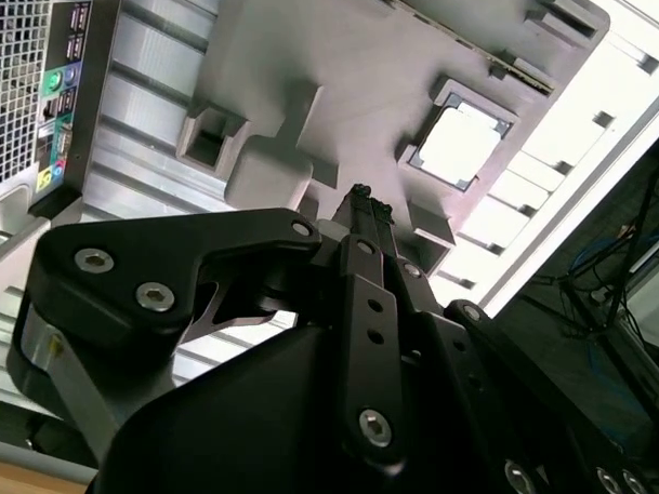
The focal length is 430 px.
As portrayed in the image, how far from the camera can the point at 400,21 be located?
260mm

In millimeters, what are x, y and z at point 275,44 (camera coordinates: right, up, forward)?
(-34, 128, 271)

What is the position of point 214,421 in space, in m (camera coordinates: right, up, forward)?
(-0.016, -0.024, 0.060)

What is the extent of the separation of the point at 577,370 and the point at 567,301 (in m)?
0.472

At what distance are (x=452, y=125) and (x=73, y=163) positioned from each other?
0.266m

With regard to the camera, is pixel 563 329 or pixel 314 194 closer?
pixel 314 194

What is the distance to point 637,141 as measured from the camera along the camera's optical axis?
0.976 feet

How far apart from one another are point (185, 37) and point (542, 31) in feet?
0.735

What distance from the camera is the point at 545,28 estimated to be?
0.252 meters

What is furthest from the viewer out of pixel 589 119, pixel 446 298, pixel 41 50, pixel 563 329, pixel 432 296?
pixel 563 329

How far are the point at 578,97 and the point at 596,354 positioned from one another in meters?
1.515

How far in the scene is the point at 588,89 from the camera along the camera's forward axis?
11.07 inches

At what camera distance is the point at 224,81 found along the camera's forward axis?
0.285m

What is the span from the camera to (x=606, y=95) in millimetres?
283

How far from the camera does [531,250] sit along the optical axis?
0.349m

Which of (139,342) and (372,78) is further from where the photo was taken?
(372,78)

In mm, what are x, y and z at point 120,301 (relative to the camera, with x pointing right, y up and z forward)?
(-34, -9, 69)

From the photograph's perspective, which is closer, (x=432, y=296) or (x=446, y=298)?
(x=432, y=296)

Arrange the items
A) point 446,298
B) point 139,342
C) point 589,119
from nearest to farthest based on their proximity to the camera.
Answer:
point 139,342
point 589,119
point 446,298

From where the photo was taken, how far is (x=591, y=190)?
1.046 feet

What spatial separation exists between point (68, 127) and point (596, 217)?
52.97 inches

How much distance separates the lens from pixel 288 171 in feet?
0.546

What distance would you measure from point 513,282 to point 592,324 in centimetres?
86.3
